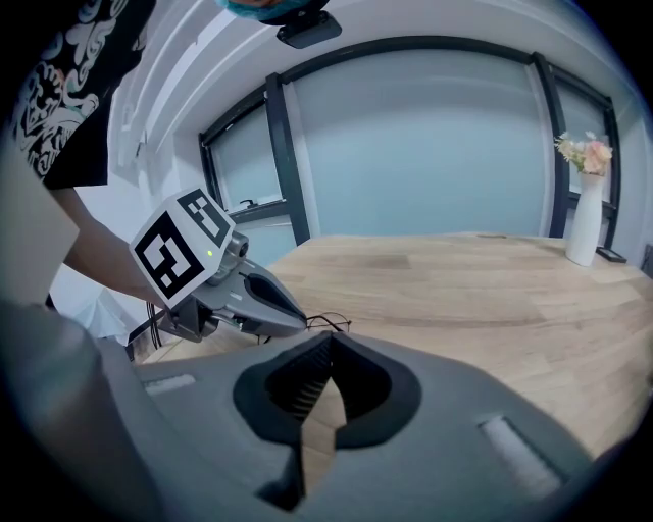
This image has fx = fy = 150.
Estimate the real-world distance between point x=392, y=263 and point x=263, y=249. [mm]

About 1311 millimetres apart.

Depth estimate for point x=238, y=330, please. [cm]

22.1 centimetres.

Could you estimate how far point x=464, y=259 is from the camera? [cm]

About 29.5 centimetres.

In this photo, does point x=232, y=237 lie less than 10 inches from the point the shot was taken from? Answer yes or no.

yes

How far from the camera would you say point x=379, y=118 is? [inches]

Point x=379, y=118 sits about 26.8 inches away.

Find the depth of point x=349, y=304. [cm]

Looks like 24.4 centimetres.

